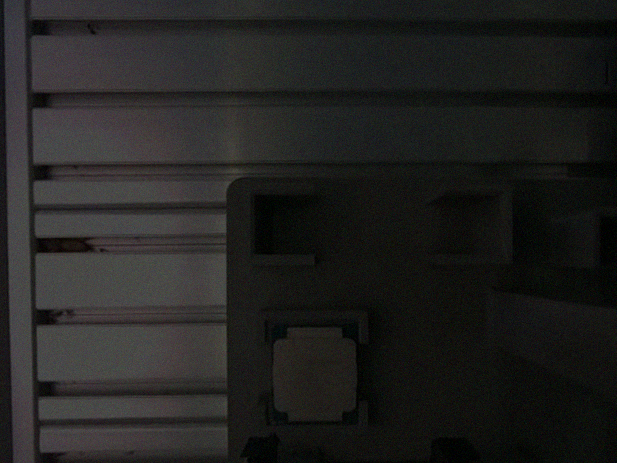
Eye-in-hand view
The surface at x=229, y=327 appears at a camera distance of 27.0 centimeters.
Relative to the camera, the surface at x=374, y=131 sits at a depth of 28.1 centimeters.
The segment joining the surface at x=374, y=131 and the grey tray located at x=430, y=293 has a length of 9.4 centimeters.
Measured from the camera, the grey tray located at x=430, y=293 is 27.0 centimeters away.
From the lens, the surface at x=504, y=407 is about 26.7 centimeters away.
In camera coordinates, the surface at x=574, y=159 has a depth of 27.8 centimeters.
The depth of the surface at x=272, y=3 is 28.4 centimeters.
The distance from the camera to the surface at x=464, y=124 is 28.0 centimeters.
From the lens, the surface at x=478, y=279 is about 27.0 centimeters away.
